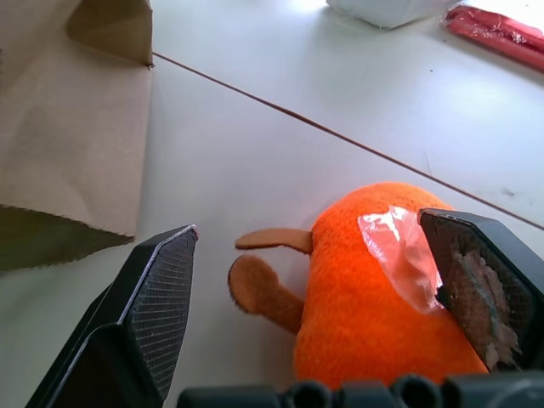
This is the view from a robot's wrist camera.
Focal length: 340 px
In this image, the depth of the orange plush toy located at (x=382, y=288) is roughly 3.6 inches.
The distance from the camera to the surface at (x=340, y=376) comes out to 3.2 inches.
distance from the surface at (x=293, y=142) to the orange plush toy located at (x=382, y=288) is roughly 4.4 inches
